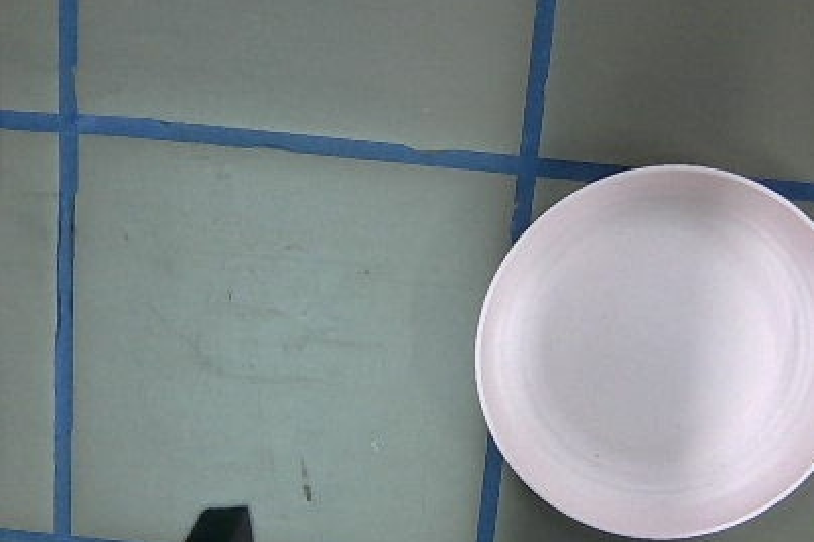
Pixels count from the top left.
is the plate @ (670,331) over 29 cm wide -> no
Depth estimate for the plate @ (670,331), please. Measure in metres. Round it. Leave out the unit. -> 0.50
